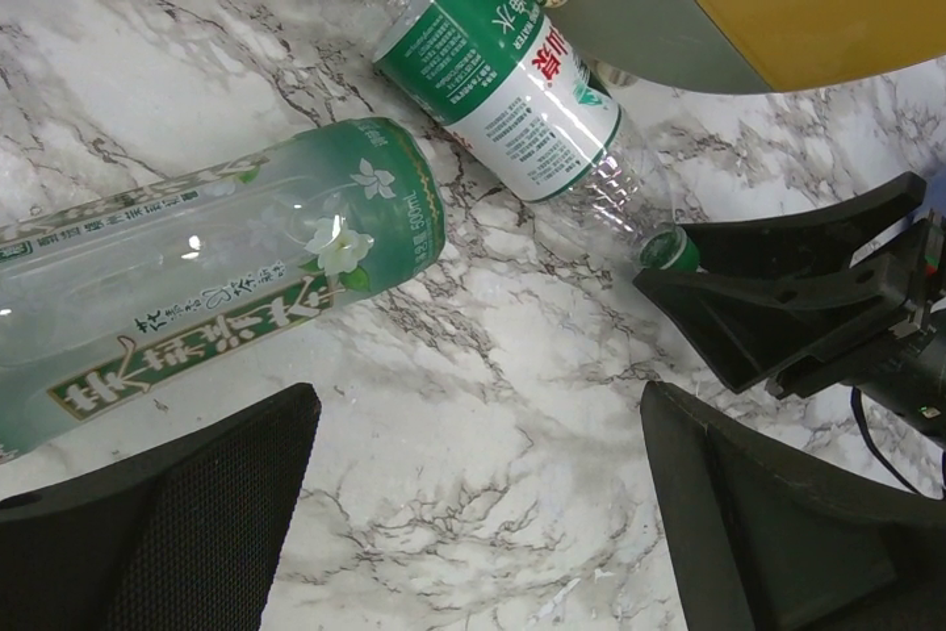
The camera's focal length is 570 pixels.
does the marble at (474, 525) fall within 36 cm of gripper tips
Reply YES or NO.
YES.
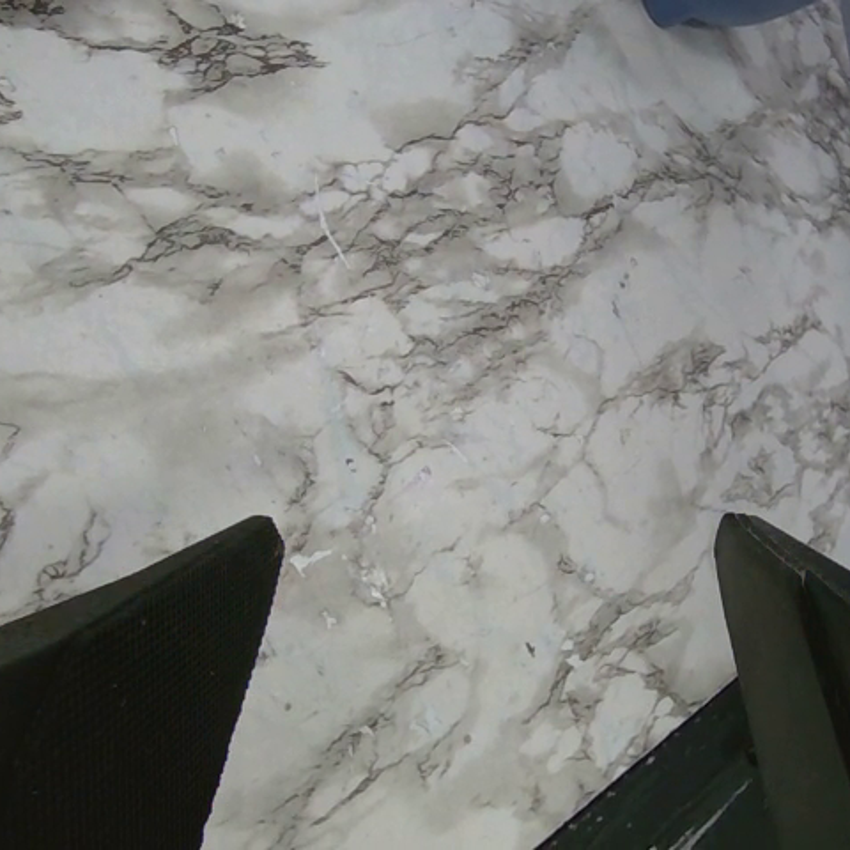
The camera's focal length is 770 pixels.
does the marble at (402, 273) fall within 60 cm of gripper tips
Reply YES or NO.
YES.
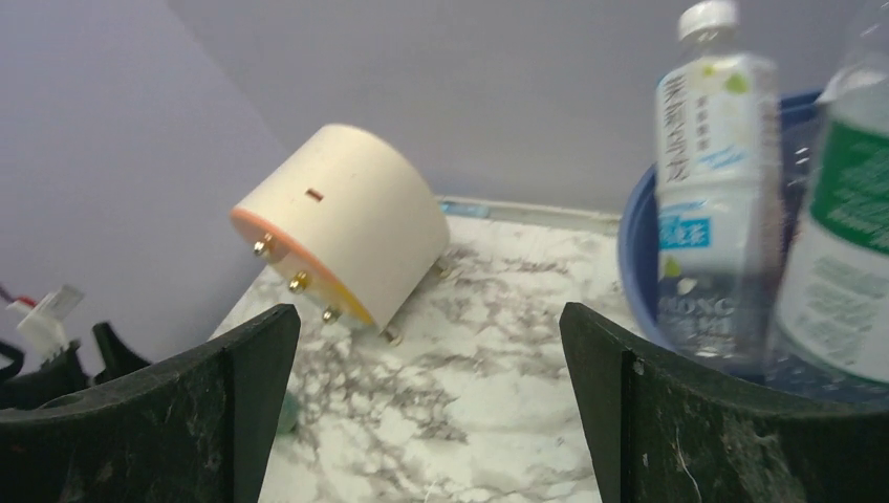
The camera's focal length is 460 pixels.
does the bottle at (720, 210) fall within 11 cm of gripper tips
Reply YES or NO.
NO.
